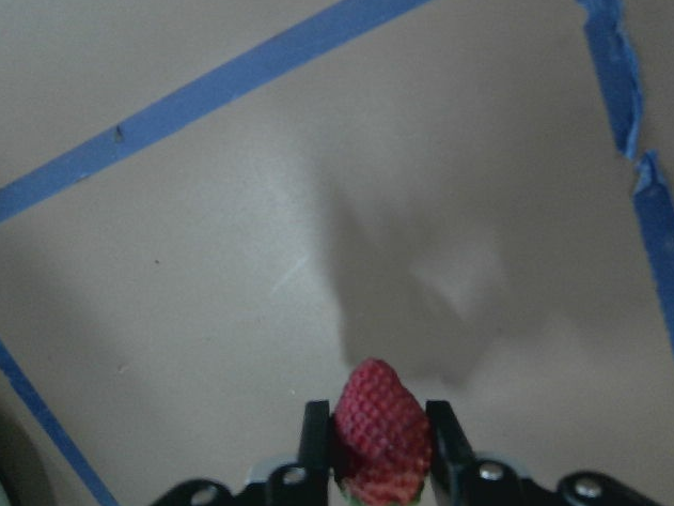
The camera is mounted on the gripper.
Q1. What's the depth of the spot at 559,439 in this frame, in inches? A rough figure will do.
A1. 7 in

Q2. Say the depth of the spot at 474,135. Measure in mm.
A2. 137 mm

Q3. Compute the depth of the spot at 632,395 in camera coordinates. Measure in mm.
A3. 157 mm

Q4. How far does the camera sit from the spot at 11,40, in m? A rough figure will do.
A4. 0.15 m

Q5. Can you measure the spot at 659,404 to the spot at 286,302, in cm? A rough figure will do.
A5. 12 cm

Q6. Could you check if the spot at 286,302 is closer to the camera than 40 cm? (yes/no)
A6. yes

